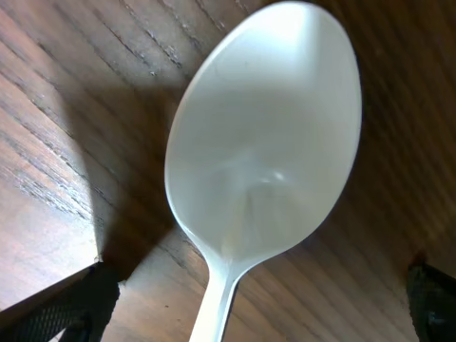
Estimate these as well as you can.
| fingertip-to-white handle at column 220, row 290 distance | 1 centimetre. |
